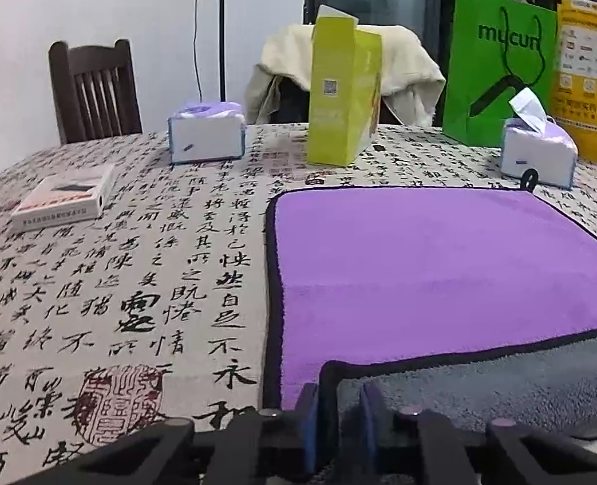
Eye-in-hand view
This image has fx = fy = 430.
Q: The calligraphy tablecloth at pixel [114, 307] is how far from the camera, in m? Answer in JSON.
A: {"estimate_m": 0.246}
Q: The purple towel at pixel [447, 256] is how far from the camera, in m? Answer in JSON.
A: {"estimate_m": 0.293}
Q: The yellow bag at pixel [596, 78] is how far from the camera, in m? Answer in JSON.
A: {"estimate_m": 0.598}
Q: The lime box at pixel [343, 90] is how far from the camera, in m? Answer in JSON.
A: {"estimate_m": 0.475}
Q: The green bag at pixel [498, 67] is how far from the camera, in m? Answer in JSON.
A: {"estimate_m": 0.618}
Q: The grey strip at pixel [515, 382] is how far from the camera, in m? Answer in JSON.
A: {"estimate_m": 0.157}
